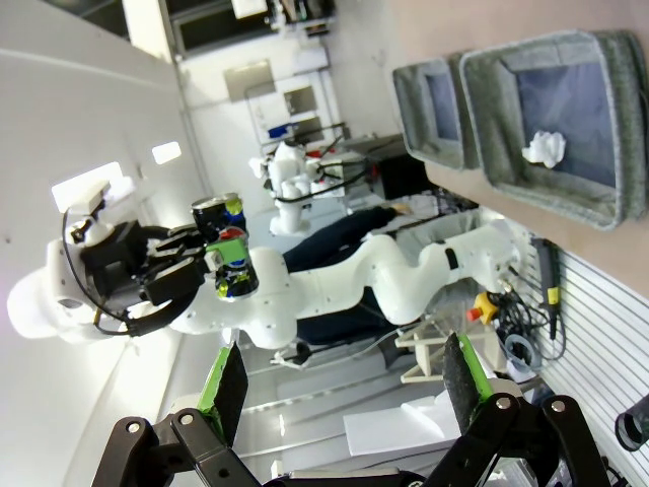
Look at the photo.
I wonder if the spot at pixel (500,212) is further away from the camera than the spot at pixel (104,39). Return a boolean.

False

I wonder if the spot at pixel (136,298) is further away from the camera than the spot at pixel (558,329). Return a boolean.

False

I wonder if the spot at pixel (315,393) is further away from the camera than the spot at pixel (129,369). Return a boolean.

True

